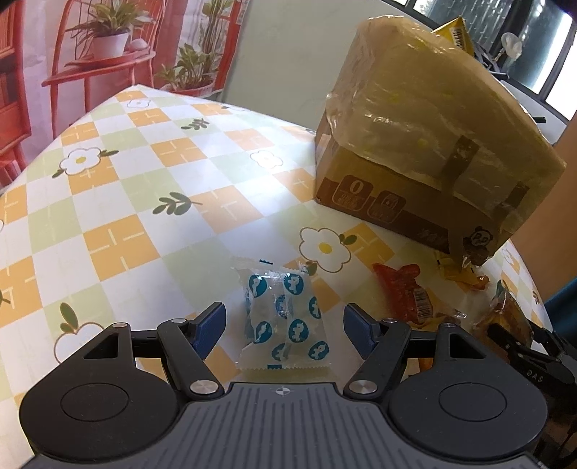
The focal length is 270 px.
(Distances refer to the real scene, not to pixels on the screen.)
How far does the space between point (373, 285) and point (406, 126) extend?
154 millimetres

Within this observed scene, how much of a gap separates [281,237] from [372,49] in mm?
204

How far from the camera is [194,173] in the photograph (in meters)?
0.272

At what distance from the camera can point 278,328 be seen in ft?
0.538

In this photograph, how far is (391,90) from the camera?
190 mm

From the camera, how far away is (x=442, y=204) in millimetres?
264

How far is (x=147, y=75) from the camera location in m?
0.770

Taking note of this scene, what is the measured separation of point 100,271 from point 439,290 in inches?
13.51

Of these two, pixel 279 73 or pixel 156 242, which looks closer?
pixel 156 242

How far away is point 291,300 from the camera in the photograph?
17.3 cm

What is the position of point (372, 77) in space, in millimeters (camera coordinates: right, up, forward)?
(75, 140, 190)

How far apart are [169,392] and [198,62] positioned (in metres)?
1.269

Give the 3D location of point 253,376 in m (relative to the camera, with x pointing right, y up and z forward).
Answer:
(-0.021, -0.091, 0.163)

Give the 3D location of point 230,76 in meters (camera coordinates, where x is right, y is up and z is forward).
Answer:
(-0.323, 0.976, 1.346)

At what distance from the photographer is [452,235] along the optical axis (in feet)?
0.801

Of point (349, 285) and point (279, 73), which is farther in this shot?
point (279, 73)

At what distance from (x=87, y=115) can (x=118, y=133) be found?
99 mm

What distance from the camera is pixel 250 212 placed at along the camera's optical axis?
260mm

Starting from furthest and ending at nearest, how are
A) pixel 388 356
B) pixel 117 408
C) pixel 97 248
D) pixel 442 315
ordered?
pixel 442 315 → pixel 97 248 → pixel 388 356 → pixel 117 408

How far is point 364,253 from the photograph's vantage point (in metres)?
0.274

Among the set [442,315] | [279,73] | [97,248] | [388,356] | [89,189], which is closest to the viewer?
[388,356]

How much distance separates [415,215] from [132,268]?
29.3 cm

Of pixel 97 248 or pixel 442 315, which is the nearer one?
pixel 97 248
